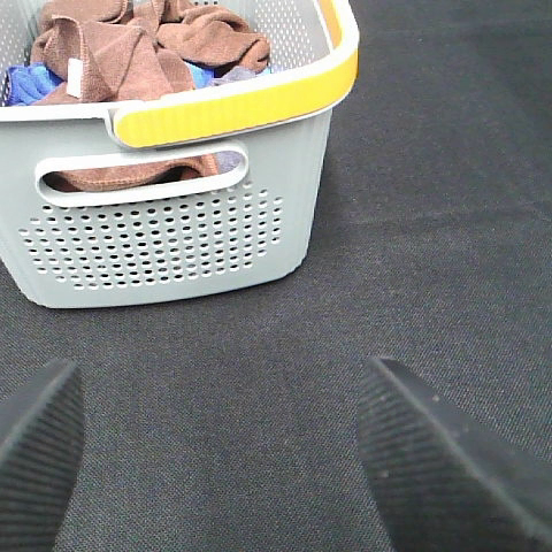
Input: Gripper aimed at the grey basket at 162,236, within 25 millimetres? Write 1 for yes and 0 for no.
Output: 0
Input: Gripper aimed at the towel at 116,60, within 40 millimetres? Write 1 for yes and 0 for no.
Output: 0
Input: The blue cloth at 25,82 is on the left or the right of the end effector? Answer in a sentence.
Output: The side of the gripper that the blue cloth at 25,82 is on is the left.
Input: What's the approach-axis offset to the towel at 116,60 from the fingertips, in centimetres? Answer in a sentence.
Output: Depth-wise, along the approach, the towel at 116,60 lies in front of the fingers by 40 centimetres.
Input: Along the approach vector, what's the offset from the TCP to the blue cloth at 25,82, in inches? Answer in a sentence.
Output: Measured along the approach axis, the fingertips are short of the blue cloth at 25,82 by 16 inches.
